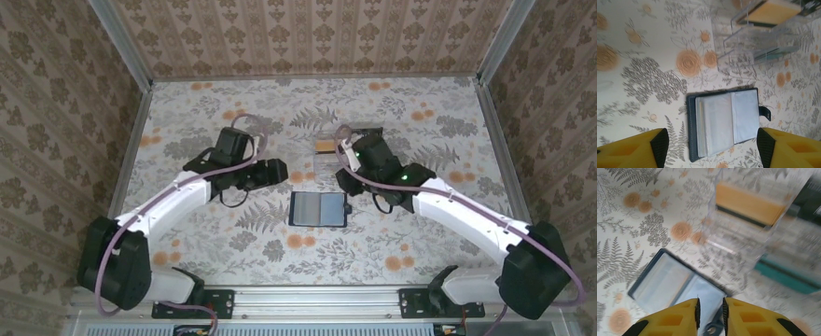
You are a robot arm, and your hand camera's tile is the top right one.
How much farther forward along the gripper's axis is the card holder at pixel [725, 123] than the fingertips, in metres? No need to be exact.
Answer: approx. 0.11 m
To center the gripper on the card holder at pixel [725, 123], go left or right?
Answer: right
